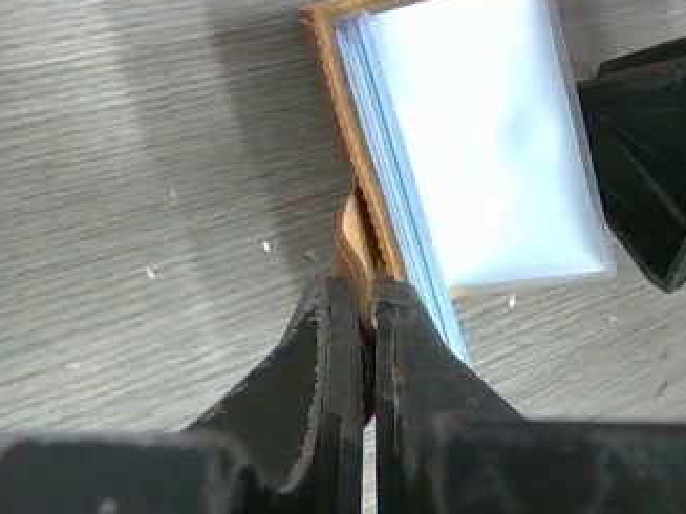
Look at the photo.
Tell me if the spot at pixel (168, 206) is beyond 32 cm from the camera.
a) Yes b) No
b
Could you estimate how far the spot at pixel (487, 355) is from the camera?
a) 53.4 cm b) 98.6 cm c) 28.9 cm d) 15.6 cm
c
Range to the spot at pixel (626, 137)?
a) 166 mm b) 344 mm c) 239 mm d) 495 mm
c
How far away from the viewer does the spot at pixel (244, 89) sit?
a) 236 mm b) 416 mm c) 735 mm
a
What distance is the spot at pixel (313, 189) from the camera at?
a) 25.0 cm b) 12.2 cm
a
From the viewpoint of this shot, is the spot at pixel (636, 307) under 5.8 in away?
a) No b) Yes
a
